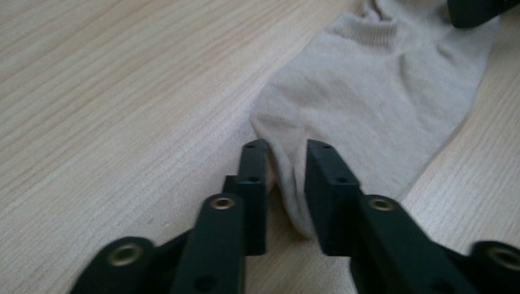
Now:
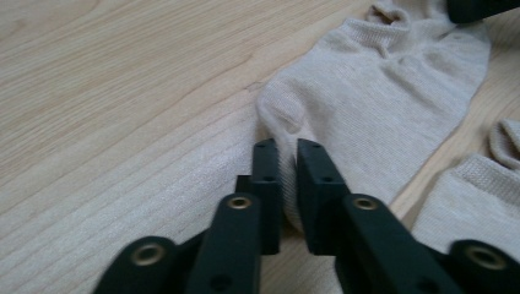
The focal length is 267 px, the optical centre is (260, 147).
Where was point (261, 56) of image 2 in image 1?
out of view
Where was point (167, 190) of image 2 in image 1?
[104, 71]
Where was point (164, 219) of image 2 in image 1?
[104, 89]
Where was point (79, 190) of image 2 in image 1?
[33, 79]
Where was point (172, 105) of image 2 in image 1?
[103, 14]
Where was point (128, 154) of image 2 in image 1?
[70, 51]
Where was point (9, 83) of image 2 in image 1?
out of view
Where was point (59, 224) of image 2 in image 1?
[21, 102]
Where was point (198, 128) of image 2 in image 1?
[125, 27]
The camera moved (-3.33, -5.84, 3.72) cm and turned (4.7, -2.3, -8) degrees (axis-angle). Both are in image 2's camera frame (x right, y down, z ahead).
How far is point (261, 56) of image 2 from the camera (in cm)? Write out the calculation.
In image 1: out of view, so can't triangulate
Estimated depth ≈ 15.1 cm
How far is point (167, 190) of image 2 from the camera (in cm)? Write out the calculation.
In image 1: (104, 71)
Lens distortion: small
Without the rotation = (104, 71) rotated by (-4.7, 2.3, 8) degrees = (131, 76)
Shift in y = 76 - 190 = -114 px
Pixels from centre = 76 - 147 = -71 px
Depth = (focal length × move down - pixels from centre × move ahead) / shift = (267 × (-5.84) - (-71) × 3.72) / (-114) = (-1559.28 - (-264.12)) / (-114) = -1295.16 / (-114) = 11.4 cm
